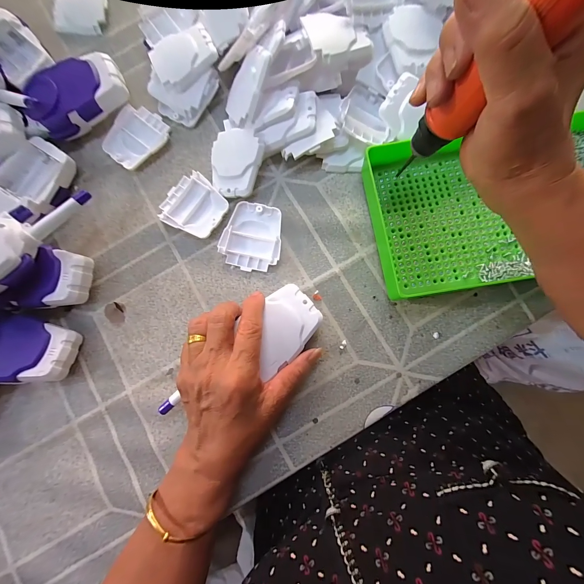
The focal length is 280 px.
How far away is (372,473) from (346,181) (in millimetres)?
281

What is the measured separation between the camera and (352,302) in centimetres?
27.8

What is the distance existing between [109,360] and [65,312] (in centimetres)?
7.0

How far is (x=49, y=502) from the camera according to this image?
0.258 meters

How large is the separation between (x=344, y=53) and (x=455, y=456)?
379 mm

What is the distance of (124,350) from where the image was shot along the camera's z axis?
28.0 cm

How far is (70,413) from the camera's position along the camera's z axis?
27.4cm

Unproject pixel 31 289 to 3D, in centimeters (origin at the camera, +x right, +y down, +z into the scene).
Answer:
(-23.8, -0.2, 25.2)

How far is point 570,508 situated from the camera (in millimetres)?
154

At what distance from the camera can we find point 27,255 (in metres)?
0.239

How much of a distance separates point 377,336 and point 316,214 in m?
0.138

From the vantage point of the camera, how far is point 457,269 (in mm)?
263

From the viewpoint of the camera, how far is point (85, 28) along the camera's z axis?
0.303 meters

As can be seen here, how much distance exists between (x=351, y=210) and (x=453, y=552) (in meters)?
0.267

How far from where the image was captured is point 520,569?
137mm

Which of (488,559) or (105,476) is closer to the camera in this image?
(488,559)

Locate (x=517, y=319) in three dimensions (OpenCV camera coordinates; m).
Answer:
(0.220, 0.027, 0.269)

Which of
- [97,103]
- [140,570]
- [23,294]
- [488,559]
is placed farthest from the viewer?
[97,103]

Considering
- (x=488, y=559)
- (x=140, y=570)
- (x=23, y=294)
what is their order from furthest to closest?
1. (x=23, y=294)
2. (x=140, y=570)
3. (x=488, y=559)

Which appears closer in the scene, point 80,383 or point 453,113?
point 453,113

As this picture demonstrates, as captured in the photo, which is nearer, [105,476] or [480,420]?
[105,476]

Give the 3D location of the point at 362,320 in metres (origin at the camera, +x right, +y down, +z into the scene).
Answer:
(0.070, 0.029, 0.274)

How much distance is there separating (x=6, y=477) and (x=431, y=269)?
453mm
